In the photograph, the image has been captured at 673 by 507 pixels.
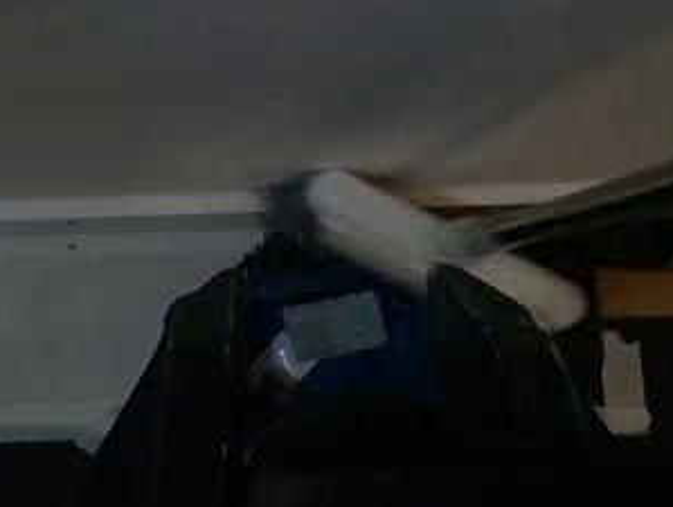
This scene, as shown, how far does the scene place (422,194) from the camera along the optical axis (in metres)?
0.592

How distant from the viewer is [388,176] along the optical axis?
0.547 meters

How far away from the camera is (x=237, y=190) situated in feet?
1.833

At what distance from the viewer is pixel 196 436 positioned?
0.084 m
